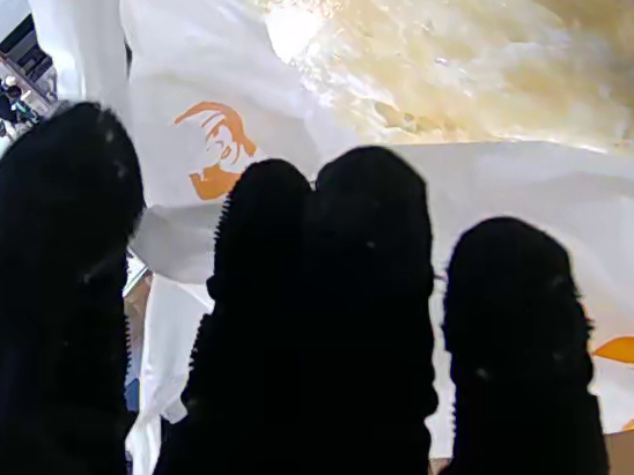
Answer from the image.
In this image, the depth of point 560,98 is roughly 325 millimeters.
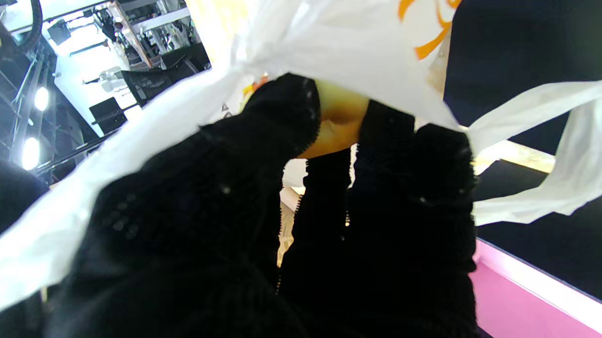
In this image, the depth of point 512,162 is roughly 193 millimeters.
